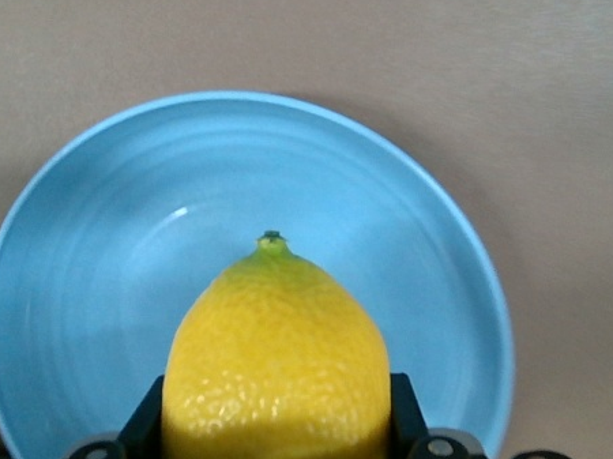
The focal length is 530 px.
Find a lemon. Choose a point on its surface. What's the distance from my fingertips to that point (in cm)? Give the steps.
Where the fingertips would meet: at (283, 394), depth ≈ 16.4 cm
Lemon: at (277, 417), depth ≈ 11.6 cm
Ahead = object depth - fingertip depth = 11.6 - 16.4 = -4.8 cm
Right of the fingertips ≈ 0.2 cm
Down from the fingertips ≈ -1.2 cm
Distance = √(ahead² + right² + down²) = √((-4.8)² + 0.2² + (-1.2)²) = 5.0 cm
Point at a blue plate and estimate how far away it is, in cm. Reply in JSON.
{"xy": [126, 226], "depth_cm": 20.9}
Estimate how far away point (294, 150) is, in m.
0.192
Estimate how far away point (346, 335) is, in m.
0.131
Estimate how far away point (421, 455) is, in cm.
10.9
